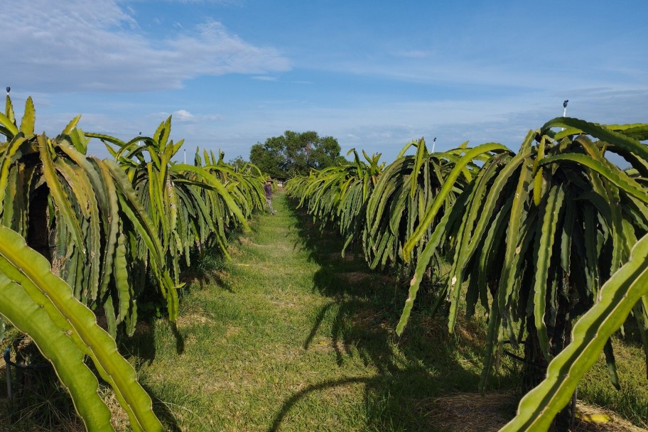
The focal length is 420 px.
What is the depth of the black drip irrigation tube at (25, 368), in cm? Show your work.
Edges: (8, 399), (44, 364)
Actual span ≈ 29.5 cm
Span in the image = √((44 - 8)² + (399 - 364)²) = 50 px
Depth = focal length · actual span / span in the image = 420 · 29.5 / 50 = 247.8 cm
